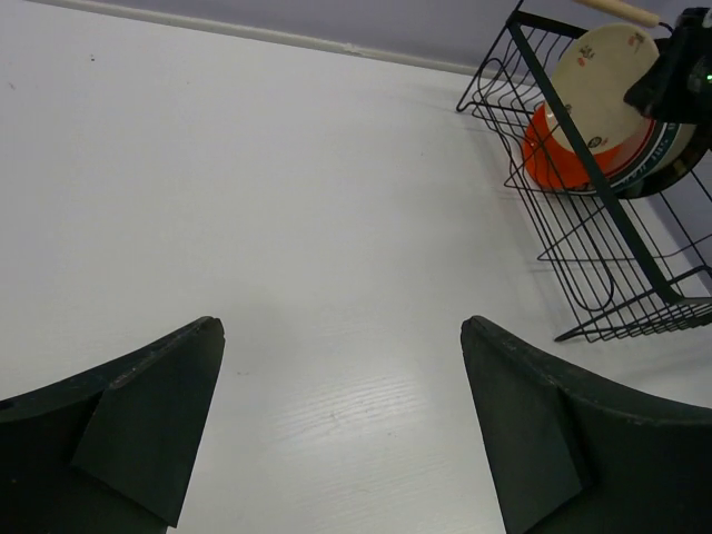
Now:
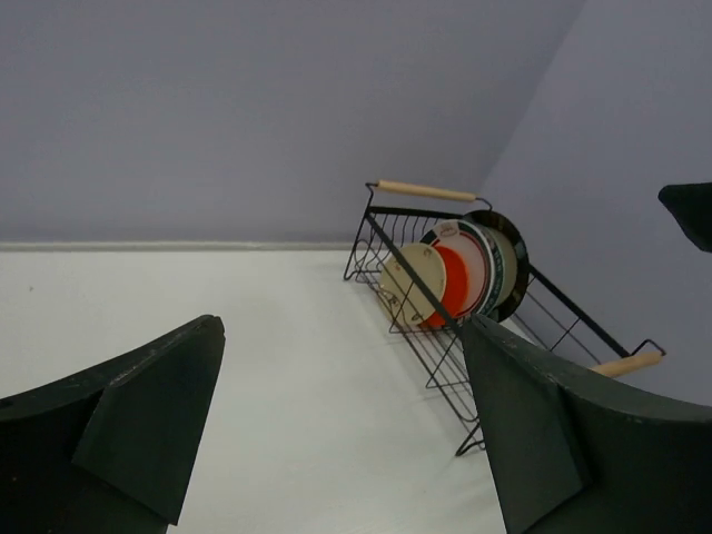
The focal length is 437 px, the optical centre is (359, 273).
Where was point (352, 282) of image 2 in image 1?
[466, 115]
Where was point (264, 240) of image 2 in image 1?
[366, 45]
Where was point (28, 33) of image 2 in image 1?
out of view
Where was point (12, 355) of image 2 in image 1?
[75, 140]
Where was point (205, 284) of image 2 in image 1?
[293, 89]
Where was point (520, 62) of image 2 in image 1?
out of view
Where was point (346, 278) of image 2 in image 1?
[459, 109]
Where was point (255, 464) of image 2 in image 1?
[336, 311]
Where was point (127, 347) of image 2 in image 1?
[201, 152]
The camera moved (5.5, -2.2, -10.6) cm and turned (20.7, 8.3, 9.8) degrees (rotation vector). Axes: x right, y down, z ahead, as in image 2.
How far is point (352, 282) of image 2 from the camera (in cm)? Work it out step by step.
Match in image 1: (466, 115)
Lens distortion: small
With the camera's turn undone = (466, 115) rotated by (-20.7, -8.3, -9.8) degrees = (383, 271)
Parallax in x = 383 - 352 = 31 px
Pixels from centre = 383 - 359 = 24 px
Depth = (focal length * move right - pixels from centre * move ahead) / parallax = (437 * 5.5 - 24 * (-10.6)) / 31 = (2403.5 - (-254.4)) / 31 = 2657.9 / 31 = 85.7 cm
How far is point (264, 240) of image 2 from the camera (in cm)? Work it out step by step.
Match in image 1: (366, 45)
Lens distortion: small
With the camera's turn undone = (366, 45) rotated by (-20.7, -8.3, -9.8) degrees = (282, 225)
Parallax in x = 282 - 264 = 18 px
Pixels from centre = 282 - 359 = -77 px
Depth = (focal length * move right - pixels from centre * move ahead) / parallax = (437 * 5.5 - (-77) * (-10.6)) / 18 = (2403.5 - 816.2) / 18 = 1587.3 / 18 = 88.2 cm
